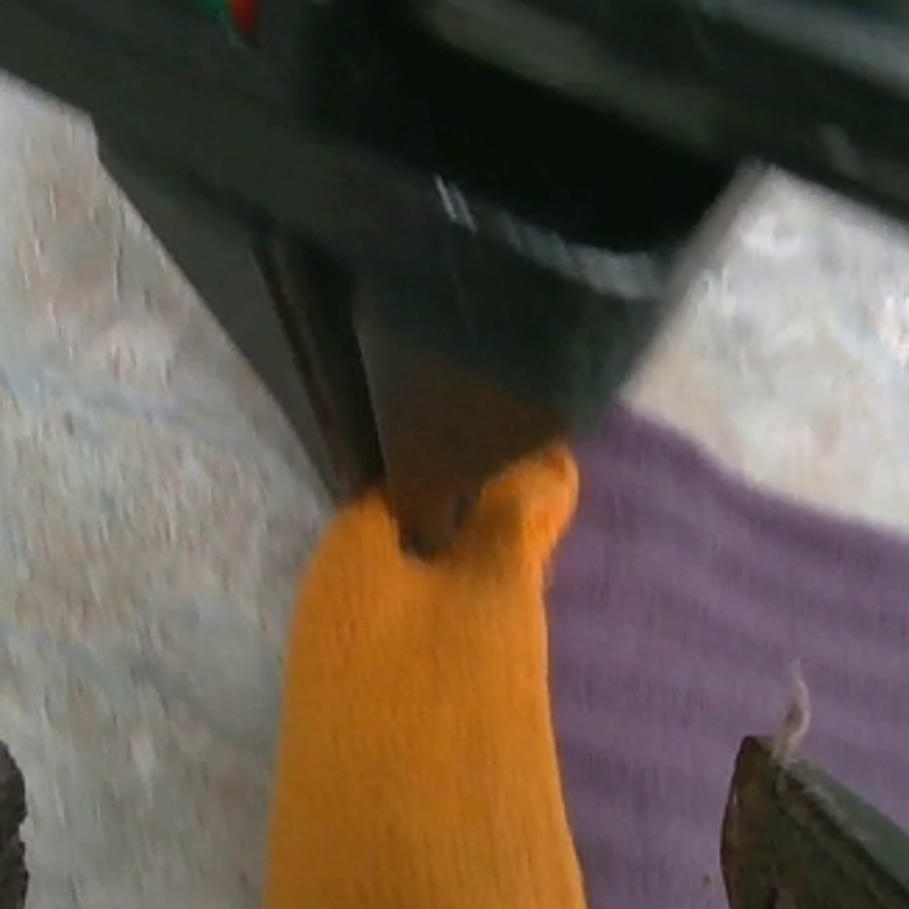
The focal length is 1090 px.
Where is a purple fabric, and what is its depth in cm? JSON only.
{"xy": [704, 585], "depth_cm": 17.3}
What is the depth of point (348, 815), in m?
0.122
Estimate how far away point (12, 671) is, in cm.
13.2
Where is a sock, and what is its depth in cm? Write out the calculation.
Pixel: (426, 877)
Opposite edges: (282, 754), (555, 746)
Size in pixels = sqrt((555 - 282)**2 + (754 - 746)**2) = 273 px
Actual size ~ 3.2 cm
Depth = focal length * actual size / size in pixels = 1090 * 3.2 / 273 = 12.8 cm
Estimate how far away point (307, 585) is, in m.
0.140
